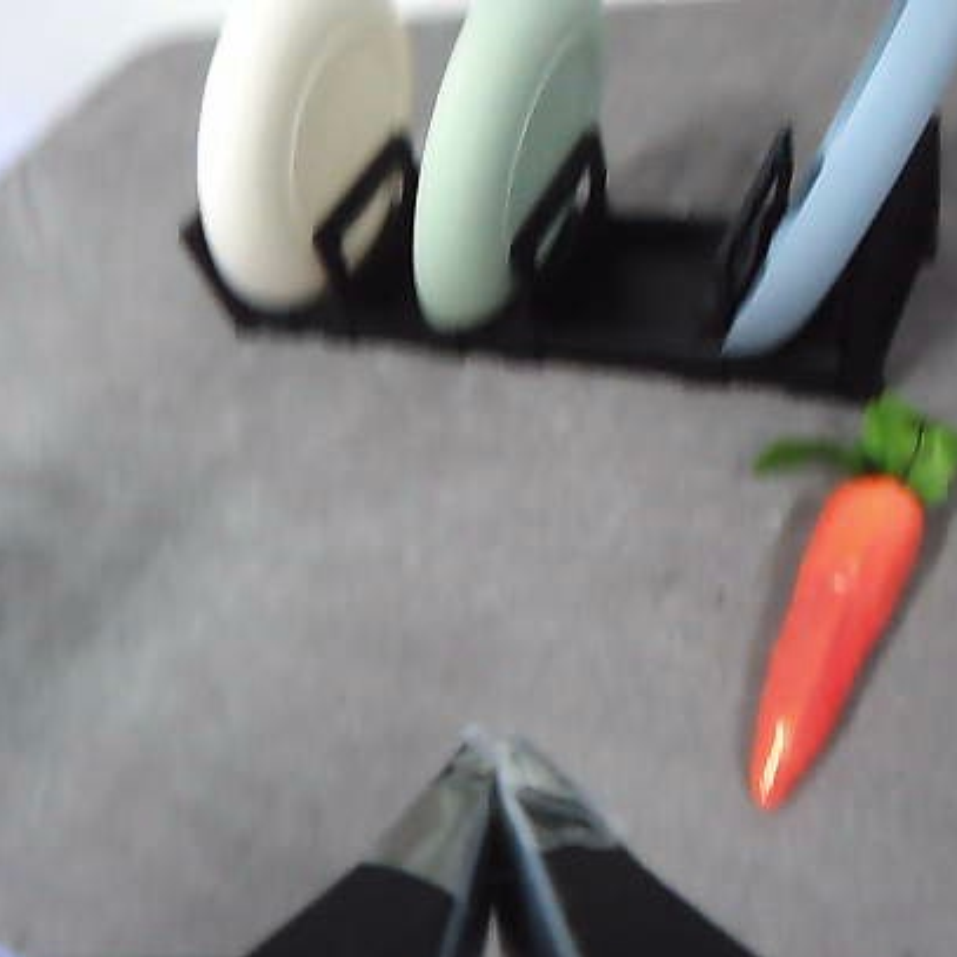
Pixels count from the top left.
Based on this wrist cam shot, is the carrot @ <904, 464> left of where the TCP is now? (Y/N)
N
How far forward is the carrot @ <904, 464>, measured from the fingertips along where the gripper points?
about 12 inches
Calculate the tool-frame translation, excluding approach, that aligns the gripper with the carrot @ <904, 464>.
right: 7 inches, down: 2 inches
